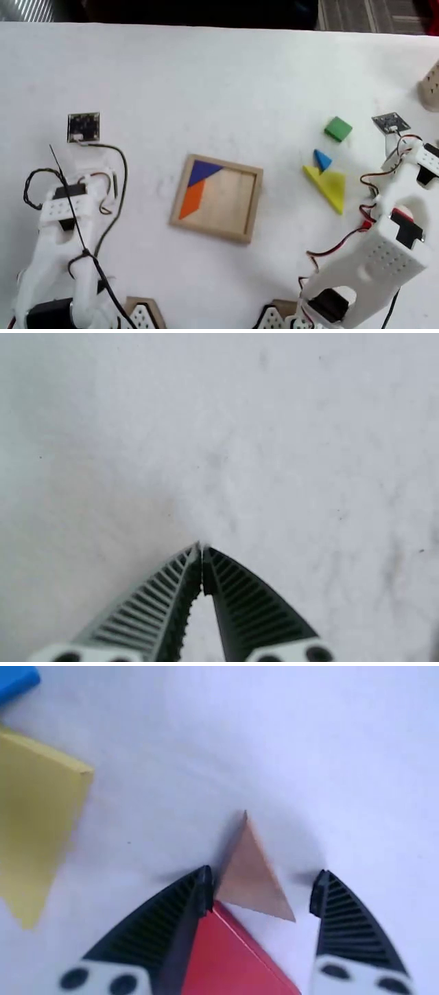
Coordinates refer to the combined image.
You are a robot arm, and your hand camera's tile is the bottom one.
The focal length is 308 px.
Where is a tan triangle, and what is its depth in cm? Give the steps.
Pixel: (250, 867)
Endpoints: (215, 891), (270, 866)
Span in the image = √((270 − 215)² + (891 − 866)²) = 60 px
Actual span ≈ 2.5 cm
Depth = focal length × actual span / span in the image = 308 × 2.5 / 60 = 12.8 cm
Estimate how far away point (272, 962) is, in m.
0.143
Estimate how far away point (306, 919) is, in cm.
13.6
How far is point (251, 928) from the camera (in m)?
0.137
